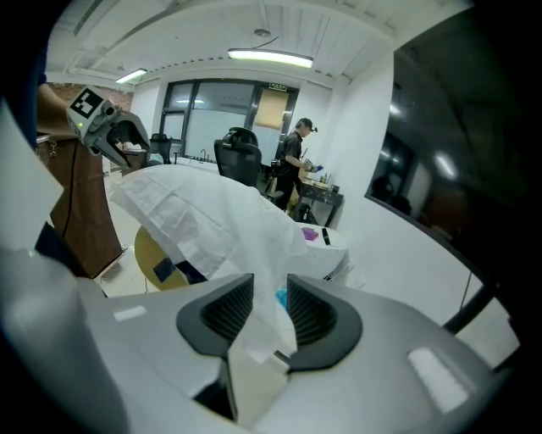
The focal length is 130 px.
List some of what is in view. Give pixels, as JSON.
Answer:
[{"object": "cloth", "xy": [196, 212]}]

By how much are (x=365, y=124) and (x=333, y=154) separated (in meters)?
0.764

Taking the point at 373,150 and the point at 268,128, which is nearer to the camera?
the point at 373,150

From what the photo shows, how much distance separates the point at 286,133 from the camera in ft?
8.397

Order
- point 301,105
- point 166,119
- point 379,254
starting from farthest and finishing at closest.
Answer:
point 166,119, point 301,105, point 379,254

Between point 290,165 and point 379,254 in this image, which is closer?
point 379,254

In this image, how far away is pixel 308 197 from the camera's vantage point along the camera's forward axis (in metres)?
1.353

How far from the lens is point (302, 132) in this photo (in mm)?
1493

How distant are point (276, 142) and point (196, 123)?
6.927 feet

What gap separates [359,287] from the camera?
29.38 inches

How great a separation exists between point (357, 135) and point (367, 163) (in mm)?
506

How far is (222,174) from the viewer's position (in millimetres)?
1114

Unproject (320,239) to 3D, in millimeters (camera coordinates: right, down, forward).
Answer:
(417, 242, 1038)

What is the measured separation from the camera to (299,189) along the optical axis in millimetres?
1404

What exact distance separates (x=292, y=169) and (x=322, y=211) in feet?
2.384

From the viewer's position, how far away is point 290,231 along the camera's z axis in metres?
0.357

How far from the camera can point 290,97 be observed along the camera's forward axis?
2.220m

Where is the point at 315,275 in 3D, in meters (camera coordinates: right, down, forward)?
(0.400, 0.584, 1.062)
